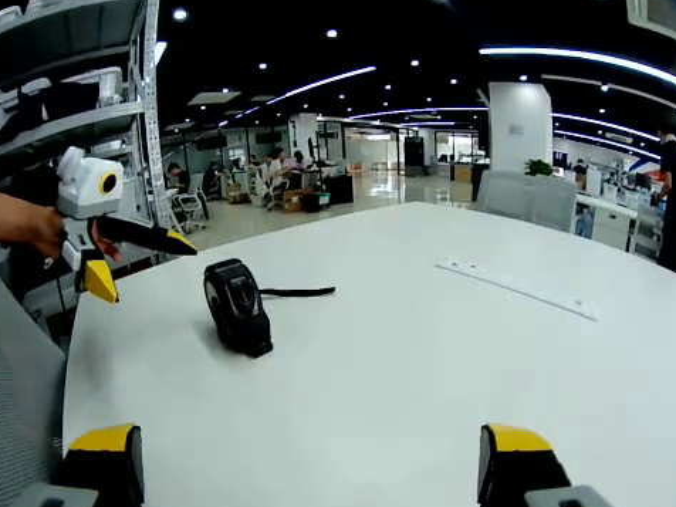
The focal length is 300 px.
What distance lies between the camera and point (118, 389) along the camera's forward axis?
0.218m

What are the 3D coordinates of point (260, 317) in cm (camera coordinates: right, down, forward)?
(-7.7, 6.4, 28.9)

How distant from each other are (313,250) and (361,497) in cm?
49.6

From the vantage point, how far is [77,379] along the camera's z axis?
0.220 metres

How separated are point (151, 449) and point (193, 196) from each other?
441.9cm

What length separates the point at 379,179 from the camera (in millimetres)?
5471

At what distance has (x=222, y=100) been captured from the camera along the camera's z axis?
16.582ft

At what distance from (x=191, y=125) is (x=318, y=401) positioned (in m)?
6.446

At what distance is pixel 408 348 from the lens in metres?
0.290

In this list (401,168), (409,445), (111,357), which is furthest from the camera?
(401,168)

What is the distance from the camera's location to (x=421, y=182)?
5.299m

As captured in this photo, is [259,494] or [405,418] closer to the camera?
[259,494]

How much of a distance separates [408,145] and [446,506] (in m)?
6.086

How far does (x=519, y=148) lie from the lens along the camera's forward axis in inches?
164.32

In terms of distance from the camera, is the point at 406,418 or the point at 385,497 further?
the point at 406,418

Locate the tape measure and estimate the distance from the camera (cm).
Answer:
[239, 306], 27.9 cm

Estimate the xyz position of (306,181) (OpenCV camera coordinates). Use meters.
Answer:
(-0.544, -1.280, 5.163)

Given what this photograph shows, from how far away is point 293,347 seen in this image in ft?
0.981
